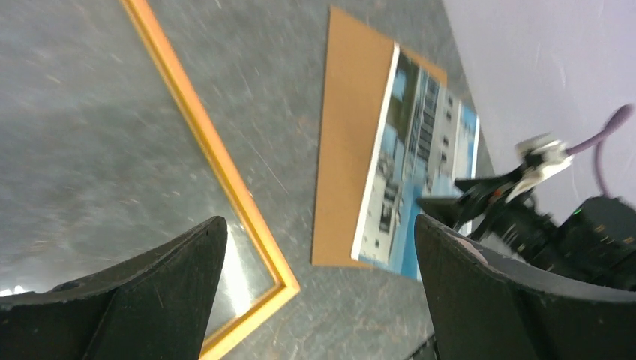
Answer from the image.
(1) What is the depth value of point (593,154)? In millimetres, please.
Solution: 633 millimetres
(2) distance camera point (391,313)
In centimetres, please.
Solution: 50.6 centimetres
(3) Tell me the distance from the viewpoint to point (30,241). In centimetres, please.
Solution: 27.9 centimetres
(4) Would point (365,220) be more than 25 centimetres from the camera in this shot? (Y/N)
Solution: Y
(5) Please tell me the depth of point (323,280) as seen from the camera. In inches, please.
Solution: 17.5 inches
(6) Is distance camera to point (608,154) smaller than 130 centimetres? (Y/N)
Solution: Y
